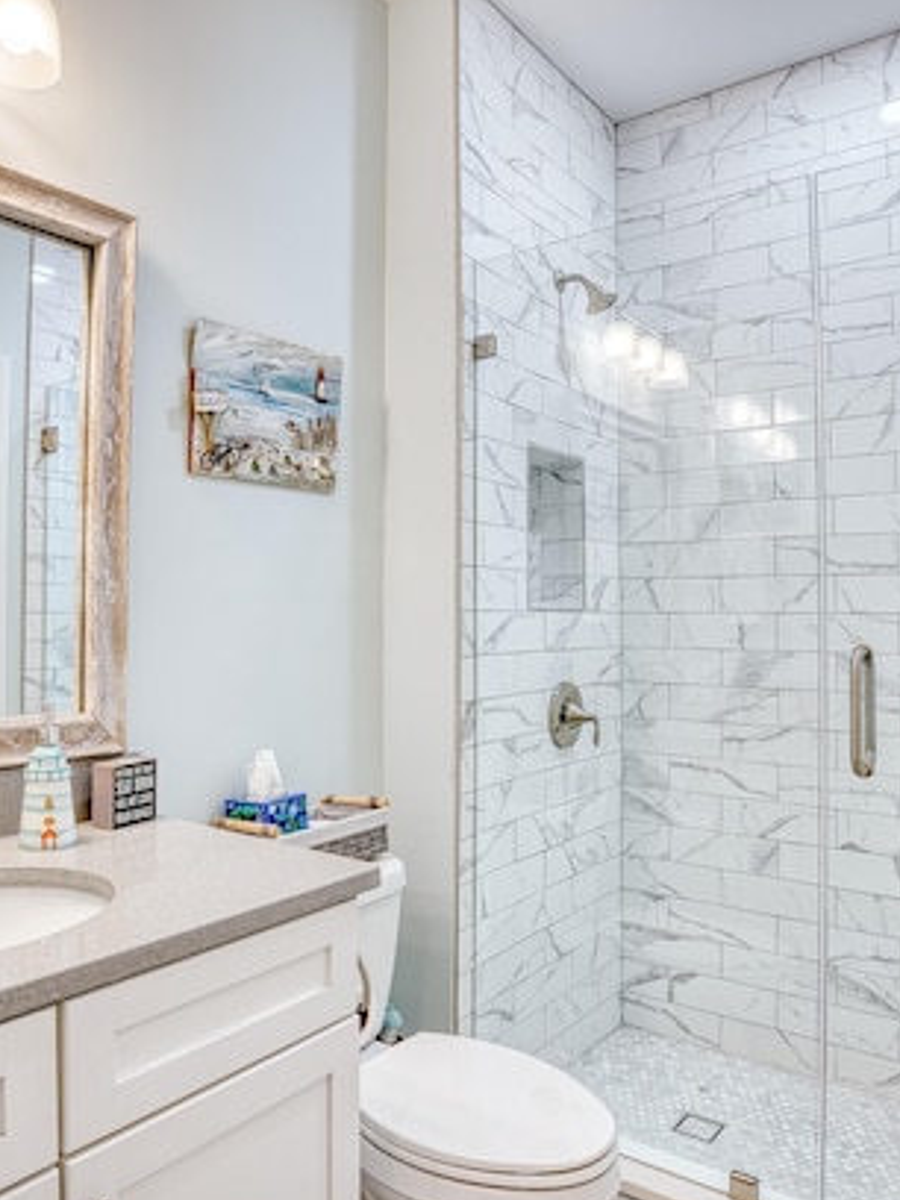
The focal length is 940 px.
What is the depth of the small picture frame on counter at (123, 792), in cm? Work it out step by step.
Edge pixels: (123, 755), (123, 828)
Real span ~ 11.9 cm
Apparent span = 828 - 755 = 73 px
Depth = focal length * real span / apparent span = 940 * 11.9 / 73 = 153.2 cm
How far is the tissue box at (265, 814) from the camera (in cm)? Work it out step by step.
Edge pixels: (222, 818), (309, 810)
Real span ~ 16.8 cm
Apparent span = sqrt((309 - 222)**2 + (818 - 810)**2) = 87 px
Depth = focal length * real span / apparent span = 940 * 16.8 / 87 = 181.5 cm
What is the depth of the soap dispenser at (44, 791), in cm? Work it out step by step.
Edge pixels: (47, 715), (47, 850)
Real span ~ 20.1 cm
Apparent span = 850 - 715 = 135 px
Depth = focal length * real span / apparent span = 940 * 20.1 / 135 = 140.0 cm
